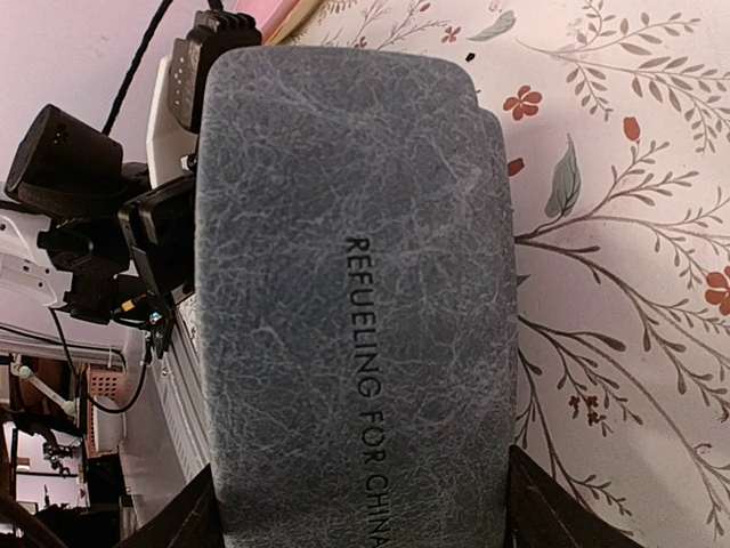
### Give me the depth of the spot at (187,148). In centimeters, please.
18.0 cm.

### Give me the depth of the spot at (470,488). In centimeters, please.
7.5 cm.

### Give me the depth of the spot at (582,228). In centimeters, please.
11.7 cm.

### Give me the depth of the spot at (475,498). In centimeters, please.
7.5 cm.

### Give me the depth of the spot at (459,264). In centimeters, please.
7.9 cm.

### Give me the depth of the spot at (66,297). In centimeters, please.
36.7 cm.

